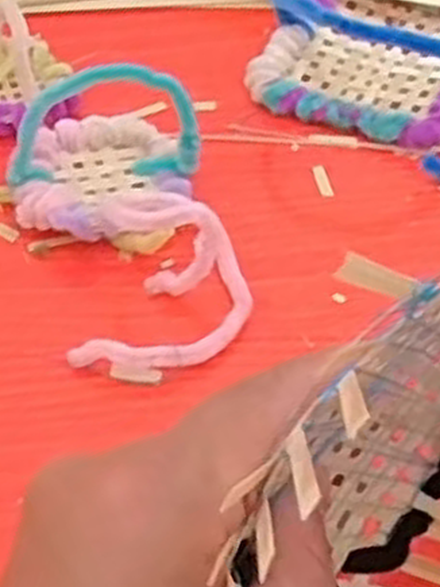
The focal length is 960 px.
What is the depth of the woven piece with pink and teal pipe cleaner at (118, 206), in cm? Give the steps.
Opposite edges: (64, 77), (158, 382)
Actual size ≈ 11.7 cm
Apparent size = √((158 − 64)² + (382 − 77)²) = 319 px
Distance = focal length × actual size / apparent size = 960 × 11.7 / 319 = 35.2 cm
